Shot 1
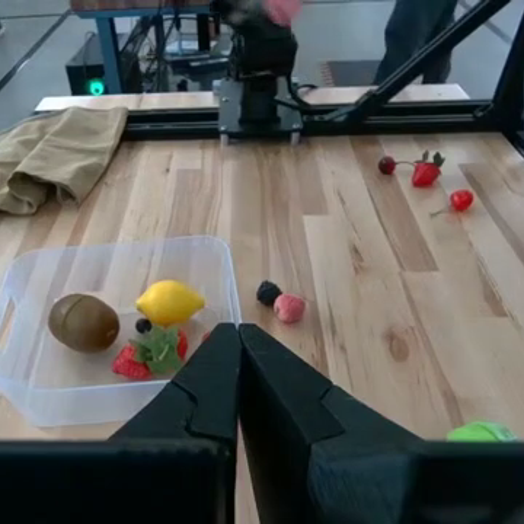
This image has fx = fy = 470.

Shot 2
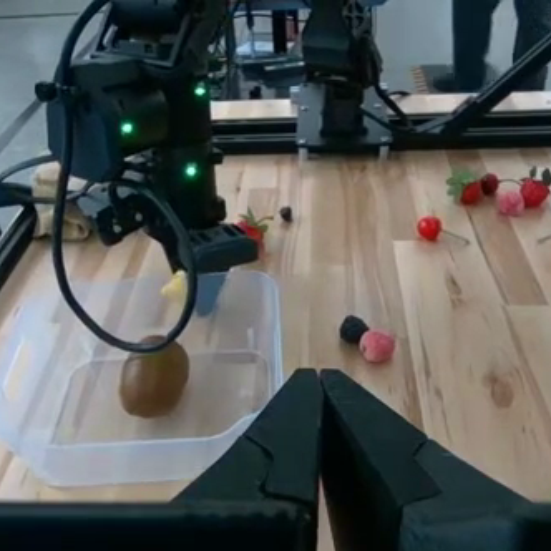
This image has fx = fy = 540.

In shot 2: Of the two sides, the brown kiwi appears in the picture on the left.
